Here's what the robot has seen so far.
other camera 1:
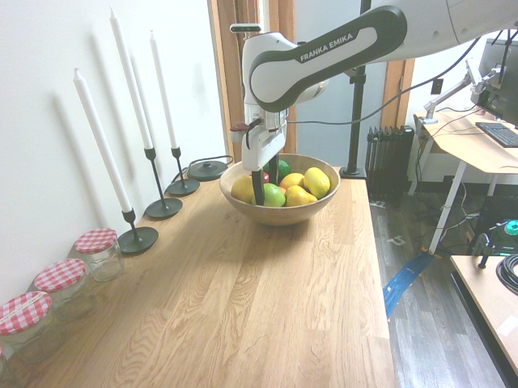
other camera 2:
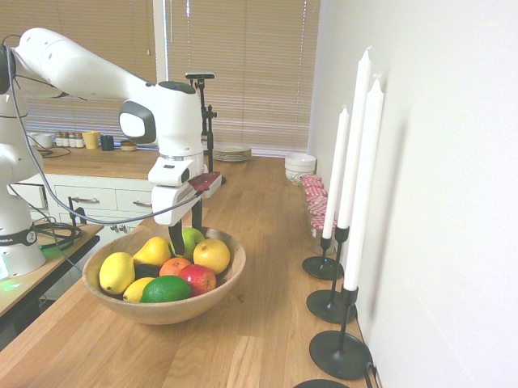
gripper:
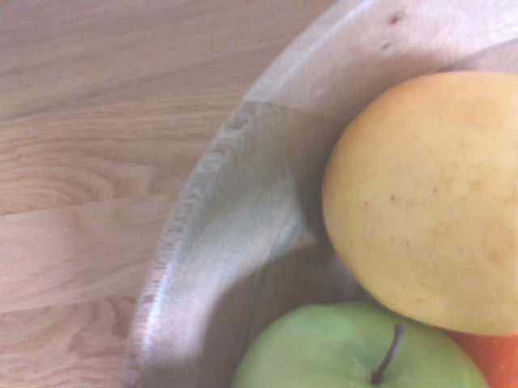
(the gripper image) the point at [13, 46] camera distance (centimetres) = 22.6
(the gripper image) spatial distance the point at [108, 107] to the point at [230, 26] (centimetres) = 6.6
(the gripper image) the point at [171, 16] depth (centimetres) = 22.0
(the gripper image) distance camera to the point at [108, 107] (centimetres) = 22.3
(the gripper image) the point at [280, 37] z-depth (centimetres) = 21.6
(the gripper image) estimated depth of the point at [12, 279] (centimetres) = 23.3
